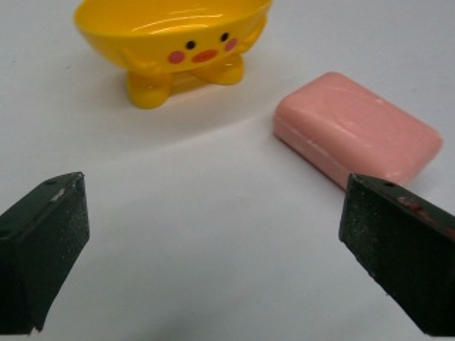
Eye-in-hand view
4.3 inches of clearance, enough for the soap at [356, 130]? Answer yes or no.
Yes.
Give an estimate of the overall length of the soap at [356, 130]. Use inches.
3.0 inches.
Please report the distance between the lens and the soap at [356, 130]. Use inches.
6.3 inches.
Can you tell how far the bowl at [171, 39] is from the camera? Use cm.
16.3 centimetres.
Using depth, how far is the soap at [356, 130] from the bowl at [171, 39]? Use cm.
10.8 centimetres.
